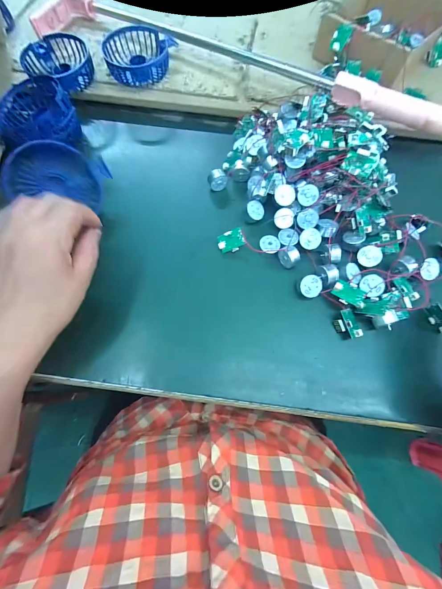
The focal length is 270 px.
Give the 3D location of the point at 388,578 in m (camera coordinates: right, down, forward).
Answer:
(0.116, 0.195, 0.183)

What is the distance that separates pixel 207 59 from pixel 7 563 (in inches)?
23.69

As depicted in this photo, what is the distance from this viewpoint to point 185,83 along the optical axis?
15.33 inches

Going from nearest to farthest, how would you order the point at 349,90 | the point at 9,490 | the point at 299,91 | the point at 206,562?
1. the point at 206,562
2. the point at 9,490
3. the point at 349,90
4. the point at 299,91

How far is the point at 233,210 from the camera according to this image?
13.53 inches

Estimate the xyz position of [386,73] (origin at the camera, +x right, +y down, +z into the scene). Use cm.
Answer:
(22.5, -30.1, 36.2)

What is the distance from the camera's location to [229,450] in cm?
26.4

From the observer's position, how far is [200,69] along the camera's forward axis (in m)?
0.40

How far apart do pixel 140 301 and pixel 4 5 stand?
536mm

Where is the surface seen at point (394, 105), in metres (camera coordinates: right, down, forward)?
(0.212, -0.231, 0.325)

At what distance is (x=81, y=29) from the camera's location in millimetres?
427

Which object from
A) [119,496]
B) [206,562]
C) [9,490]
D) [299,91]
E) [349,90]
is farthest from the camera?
[299,91]

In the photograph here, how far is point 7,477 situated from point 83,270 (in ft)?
0.66

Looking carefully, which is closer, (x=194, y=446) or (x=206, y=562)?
(x=206, y=562)

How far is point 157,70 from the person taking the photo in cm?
38.0

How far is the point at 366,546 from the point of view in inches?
7.75

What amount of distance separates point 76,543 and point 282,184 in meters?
0.38

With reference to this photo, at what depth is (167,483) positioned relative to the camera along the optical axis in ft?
0.81

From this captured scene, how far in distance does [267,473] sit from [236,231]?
249mm

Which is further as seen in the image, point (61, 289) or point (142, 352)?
point (142, 352)

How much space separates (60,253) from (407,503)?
3.504 feet

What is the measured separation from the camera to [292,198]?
315 mm

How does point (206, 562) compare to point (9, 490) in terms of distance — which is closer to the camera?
point (206, 562)
